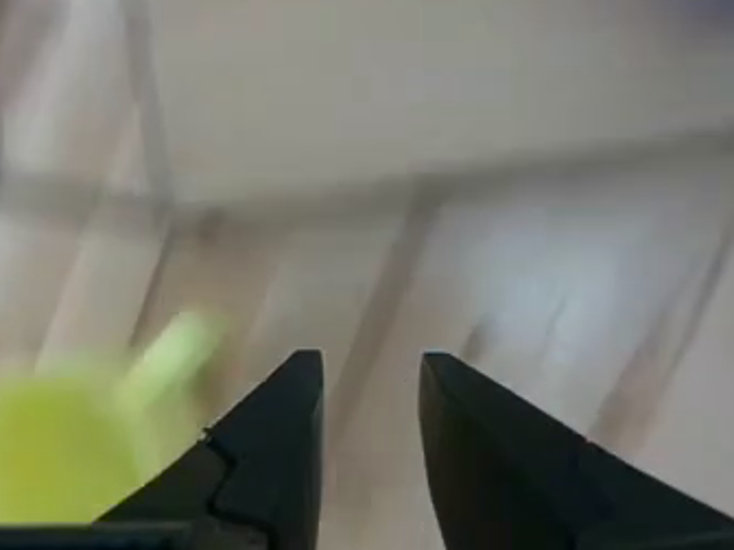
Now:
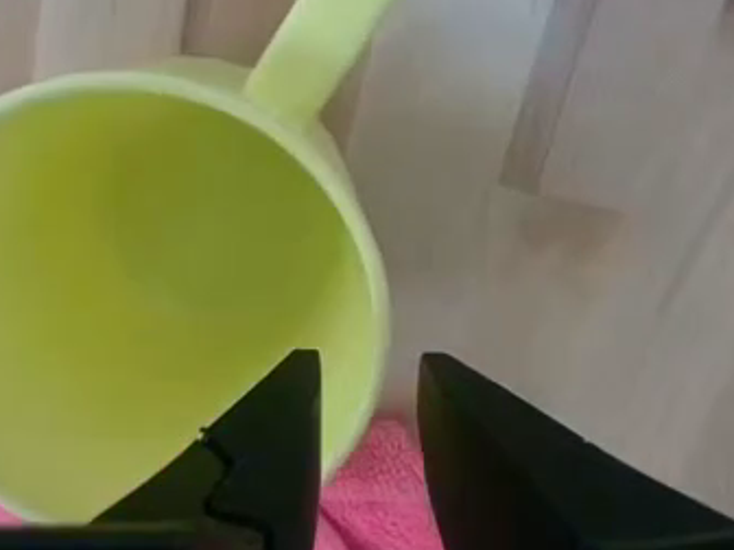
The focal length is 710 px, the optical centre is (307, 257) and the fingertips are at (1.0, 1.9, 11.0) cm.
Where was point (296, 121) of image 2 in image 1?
[140, 412]
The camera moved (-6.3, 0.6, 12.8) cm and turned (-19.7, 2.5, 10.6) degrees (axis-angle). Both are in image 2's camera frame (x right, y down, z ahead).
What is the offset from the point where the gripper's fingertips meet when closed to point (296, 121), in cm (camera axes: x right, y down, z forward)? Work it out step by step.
Same point in image 1: (140, 412)
Lens distortion: small
With the camera's turn undone = (140, 412) rotated by (19.7, -2.5, -10.6) degrees = (120, 197)
Shift in x = 120 - 296 = -176 px
Pixels from centre = 120 - 307 = -187 px
Depth = (focal length × move right - pixels from centre × move ahead) / shift = (710 × (-6.3) - (-187) × 12.8) / (-176) = (-4473 - (-2393.6)) / (-176) = -2079.4 / (-176) = 11.8 cm
Right of the camera = (x - centre x) × depth / focal length = (296 - 307) × 11.8 / 710 = -0.2 cm
Down from the camera = (y - centre y) × depth / focal length = (121 - 257) × 11.8 / 710 = -2.3 cm
From the fingertips = (right, down, depth) - fingertips = (-0.2, -2.3, 11.8) - (1.0, 1.9, 11.0) = (-1.2, -4.2, 0.8) cm
Is that point where the fingertips would close? no
